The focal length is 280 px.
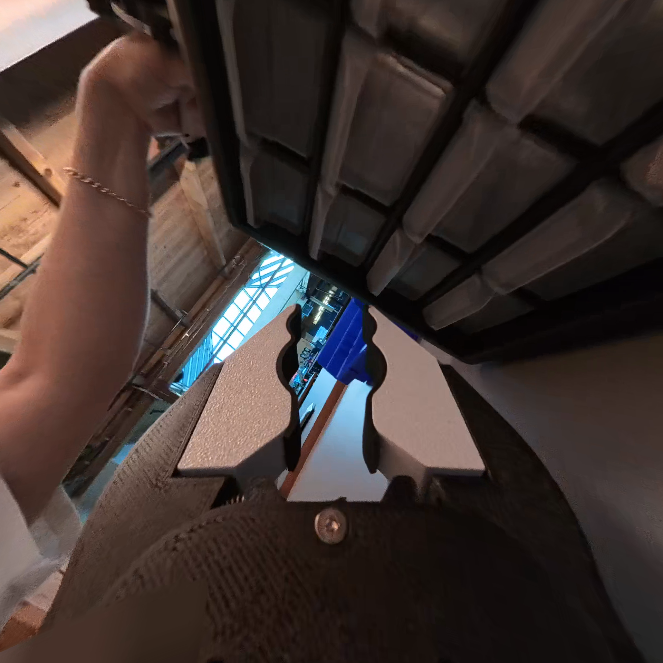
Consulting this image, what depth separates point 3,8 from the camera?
108.5cm

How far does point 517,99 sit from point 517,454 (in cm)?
9.1

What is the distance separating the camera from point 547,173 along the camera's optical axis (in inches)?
3.65

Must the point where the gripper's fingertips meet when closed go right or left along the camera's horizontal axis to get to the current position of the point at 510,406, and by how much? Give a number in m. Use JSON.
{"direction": "right", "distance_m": 0.100}

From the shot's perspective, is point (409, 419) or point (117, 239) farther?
point (117, 239)

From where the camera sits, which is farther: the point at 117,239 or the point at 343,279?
the point at 117,239

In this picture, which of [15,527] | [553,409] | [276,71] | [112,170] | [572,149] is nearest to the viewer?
[572,149]

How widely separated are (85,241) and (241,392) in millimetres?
253

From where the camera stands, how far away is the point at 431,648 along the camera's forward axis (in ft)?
0.12

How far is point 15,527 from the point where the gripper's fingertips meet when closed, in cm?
26.2

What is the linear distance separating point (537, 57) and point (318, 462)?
55.9 centimetres

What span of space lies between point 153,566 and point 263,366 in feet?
0.18

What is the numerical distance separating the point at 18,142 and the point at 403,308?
2837mm

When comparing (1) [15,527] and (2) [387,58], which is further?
(1) [15,527]

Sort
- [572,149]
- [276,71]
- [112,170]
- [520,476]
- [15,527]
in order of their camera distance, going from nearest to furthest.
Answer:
[520,476] < [572,149] < [276,71] < [15,527] < [112,170]

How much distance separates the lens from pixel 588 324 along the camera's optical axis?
0.392ft

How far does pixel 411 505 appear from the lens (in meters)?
0.05

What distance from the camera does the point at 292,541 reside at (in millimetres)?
47

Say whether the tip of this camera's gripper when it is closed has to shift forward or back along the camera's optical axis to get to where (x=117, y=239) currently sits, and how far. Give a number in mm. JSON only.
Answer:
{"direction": "forward", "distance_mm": 92}

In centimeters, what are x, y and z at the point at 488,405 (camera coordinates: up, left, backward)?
(-2.1, -4.4, -7.8)

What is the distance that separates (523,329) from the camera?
150 millimetres

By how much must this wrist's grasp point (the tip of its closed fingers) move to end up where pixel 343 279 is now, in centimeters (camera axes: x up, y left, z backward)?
(2.2, -0.8, -3.9)

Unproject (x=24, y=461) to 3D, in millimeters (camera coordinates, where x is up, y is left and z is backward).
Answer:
(-100, 236, -214)

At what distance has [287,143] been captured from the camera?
0.13 metres

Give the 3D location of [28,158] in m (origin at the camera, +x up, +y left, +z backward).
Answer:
(1.157, 2.022, -1.858)

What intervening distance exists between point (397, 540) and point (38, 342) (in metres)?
0.31

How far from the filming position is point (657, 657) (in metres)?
0.07
